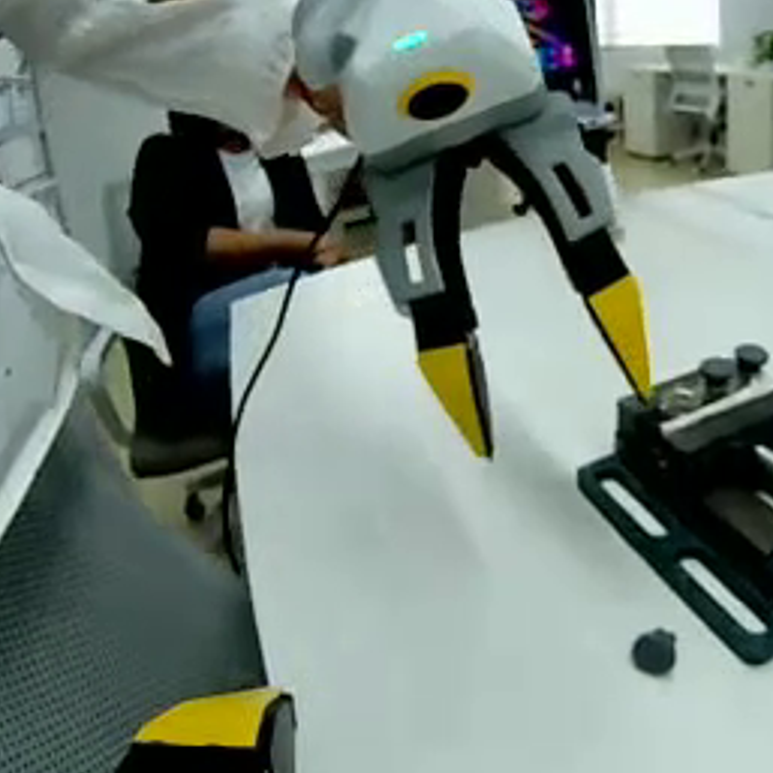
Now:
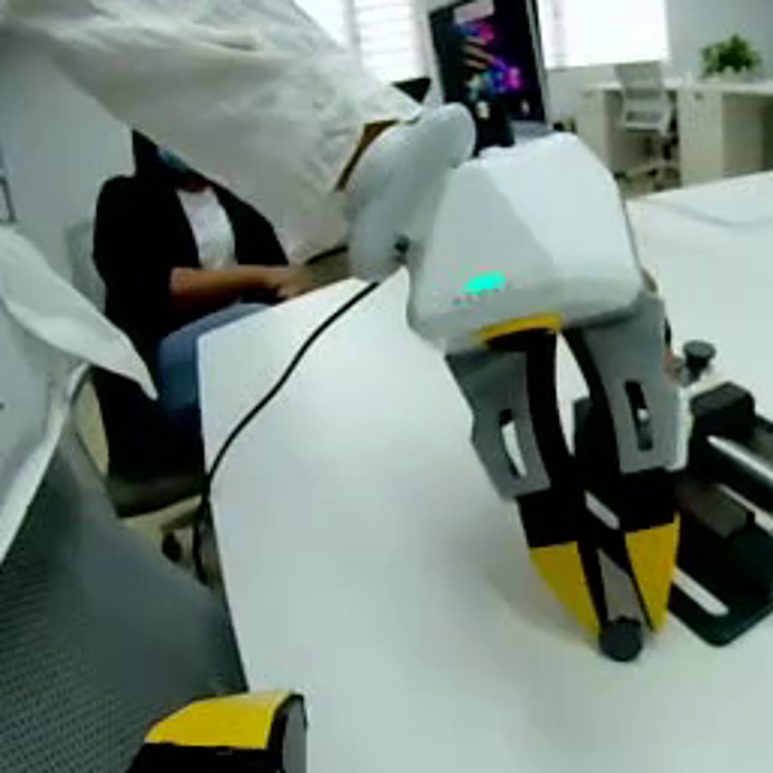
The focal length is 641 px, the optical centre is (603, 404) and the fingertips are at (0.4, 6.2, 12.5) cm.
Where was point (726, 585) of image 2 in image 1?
[766, 602]
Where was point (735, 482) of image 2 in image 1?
out of view
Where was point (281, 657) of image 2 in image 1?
[296, 638]
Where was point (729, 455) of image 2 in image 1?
out of view
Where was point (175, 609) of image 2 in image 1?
[190, 585]
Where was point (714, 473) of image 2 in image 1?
[759, 484]
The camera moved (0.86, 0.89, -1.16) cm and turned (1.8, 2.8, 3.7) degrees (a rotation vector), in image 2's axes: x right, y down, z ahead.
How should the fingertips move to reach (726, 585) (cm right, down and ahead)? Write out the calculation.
Same point in image 1: (766, 602)
Lens distortion: too large to triangulate
Depth: about 27.4 cm
Right of the camera: about 5.5 cm
Down from the camera: about 8.1 cm
Offset = (right, down, depth) - fingertips = (5.5, 8.1, 27.4) - (0.4, 6.2, 12.5) = (5.1, 1.9, 14.9) cm
Would closing now pinch that exact spot? no
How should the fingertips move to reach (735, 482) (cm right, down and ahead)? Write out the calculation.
Same point in image 1: out of view, so can't triangulate
Depth: about 30.6 cm
Right of the camera = (x - centre x) * depth / focal length = (735 - 603) * 30.6 / 641 = 6.3 cm
Down from the camera = (y - centre y) * depth / focal length = (482 - 404) * 30.6 / 641 = 3.7 cm
Offset = (right, down, depth) - fingertips = (6.3, 3.7, 30.6) - (0.4, 6.2, 12.5) = (5.9, -2.5, 18.1) cm
Would closing now pinch that exact spot? no
